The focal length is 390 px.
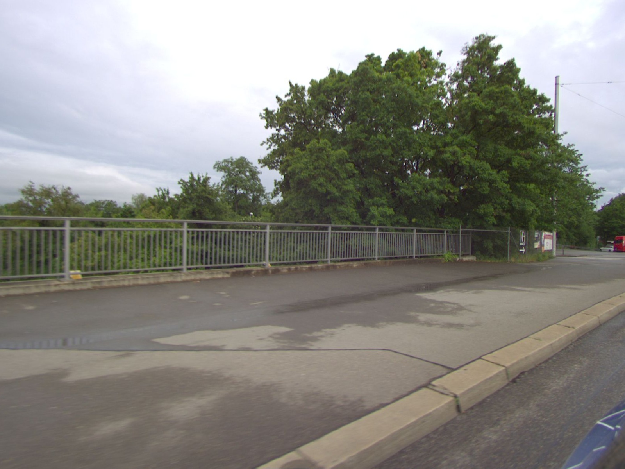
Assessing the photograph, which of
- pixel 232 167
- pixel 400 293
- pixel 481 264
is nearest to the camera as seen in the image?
pixel 400 293

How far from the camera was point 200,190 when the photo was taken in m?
35.1

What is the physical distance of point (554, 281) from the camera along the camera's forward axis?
10.4m

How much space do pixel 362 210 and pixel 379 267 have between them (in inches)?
292

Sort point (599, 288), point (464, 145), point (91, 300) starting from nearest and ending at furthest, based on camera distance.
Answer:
point (91, 300) → point (599, 288) → point (464, 145)

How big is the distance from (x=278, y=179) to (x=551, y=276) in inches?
599

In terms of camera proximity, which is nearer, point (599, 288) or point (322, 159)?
point (599, 288)

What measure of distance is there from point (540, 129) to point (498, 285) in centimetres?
1092

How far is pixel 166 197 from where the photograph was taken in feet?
119

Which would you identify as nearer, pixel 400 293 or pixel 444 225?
pixel 400 293

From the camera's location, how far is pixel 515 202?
1684 cm

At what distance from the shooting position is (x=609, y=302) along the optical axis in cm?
727

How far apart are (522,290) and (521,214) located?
37.3ft

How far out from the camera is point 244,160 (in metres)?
70.4

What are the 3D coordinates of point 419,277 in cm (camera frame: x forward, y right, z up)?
(1070, 290, -113)

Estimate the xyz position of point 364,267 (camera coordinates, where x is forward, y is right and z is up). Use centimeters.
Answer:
(1227, 163, -101)

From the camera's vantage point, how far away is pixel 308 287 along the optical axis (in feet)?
27.2

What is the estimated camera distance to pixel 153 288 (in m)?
7.55

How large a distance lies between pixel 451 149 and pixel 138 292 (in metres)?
13.7

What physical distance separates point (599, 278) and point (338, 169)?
363 inches

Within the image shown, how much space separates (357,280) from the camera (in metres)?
9.77

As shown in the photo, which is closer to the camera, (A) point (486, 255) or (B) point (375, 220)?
(B) point (375, 220)

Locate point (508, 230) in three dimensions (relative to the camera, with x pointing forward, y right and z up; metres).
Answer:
(19.52, 9.63, 0.17)
